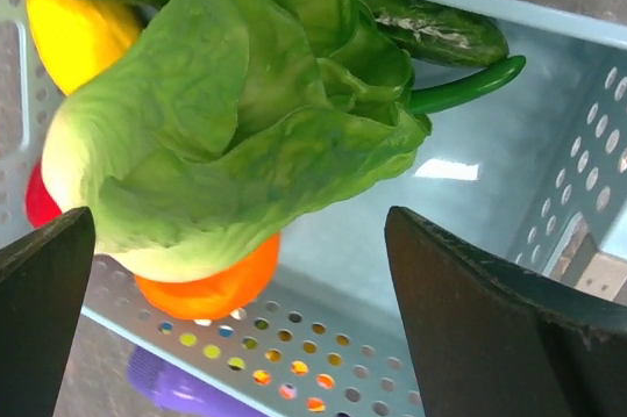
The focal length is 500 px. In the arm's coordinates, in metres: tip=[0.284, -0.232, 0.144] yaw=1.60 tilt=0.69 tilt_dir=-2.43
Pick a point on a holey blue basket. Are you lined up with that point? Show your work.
Holey blue basket: pixel (578, 146)
Where the gripper would land if lowered straight down: (243, 210)
Gap right in the picture ≈ 0.095 m
Gap up in the picture ≈ -0.001 m
Picture right, in the arm's axes = (cos(yaw), sin(yaw)) = (cos(1.60), sin(1.60)) = (-0.029, 1.000)
Picture up, in the arm's axes = (-sin(yaw), cos(yaw)) = (-1.000, -0.029)
Move = gap right × picture right + gap up × picture up = 0.095 × (-0.029, 1.000) + (-0.001) × (-1.000, -0.029) = (-0.002, 0.095) m
Goal = tip + move = (0.284, -0.232) + (-0.002, 0.095) = (0.282, -0.137) m
Length of the move = √((-0.002)² + 0.095²) = 0.095 m
Lined up (within 0.02 m)? 0.095 ≥ 0.02, so no
